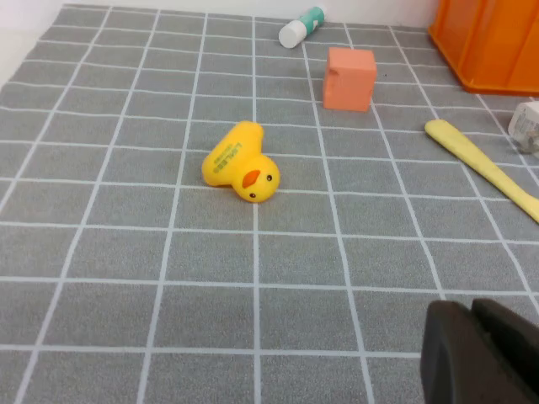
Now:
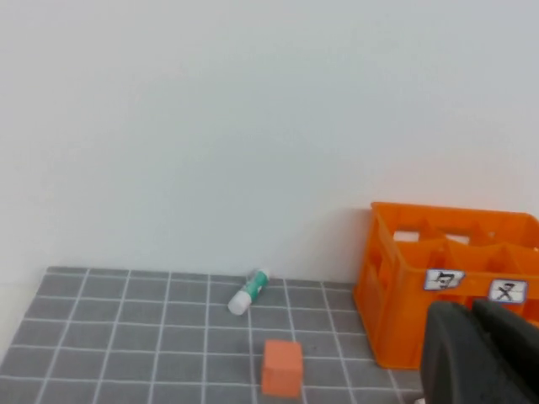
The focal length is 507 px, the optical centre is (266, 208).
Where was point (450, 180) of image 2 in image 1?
out of view
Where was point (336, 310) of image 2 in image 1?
[409, 48]
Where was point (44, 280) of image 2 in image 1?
[60, 12]
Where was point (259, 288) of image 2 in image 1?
[315, 22]
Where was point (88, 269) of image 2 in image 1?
[110, 7]
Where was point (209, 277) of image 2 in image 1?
[253, 18]
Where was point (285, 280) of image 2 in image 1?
[345, 24]
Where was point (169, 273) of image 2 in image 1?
[206, 14]
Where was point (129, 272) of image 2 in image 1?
[158, 10]
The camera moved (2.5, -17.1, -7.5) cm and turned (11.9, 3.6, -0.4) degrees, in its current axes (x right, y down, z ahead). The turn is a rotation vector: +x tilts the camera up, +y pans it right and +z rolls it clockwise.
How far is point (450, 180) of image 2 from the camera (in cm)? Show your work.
In image 1: out of view, so can't triangulate
Depth: about 60.6 cm
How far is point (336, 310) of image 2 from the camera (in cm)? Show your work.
In image 1: (409, 48)
Lens distortion: small
Corrected for the turn = (409, 48) rotated by (-11.9, -3.6, 0.4) degrees = (371, 161)
Shift in y = 161 - 310 = -149 px
Pixels from centre = 161 - 208 = -47 px
Depth = (focal length * move down - pixels from centre * move ahead) / shift = (507 * (-17.1) - (-47) * (-7.5)) / (-149) = (-8669.7 - 352.5) / (-149) = -9022.2 / (-149) = 60.6 cm
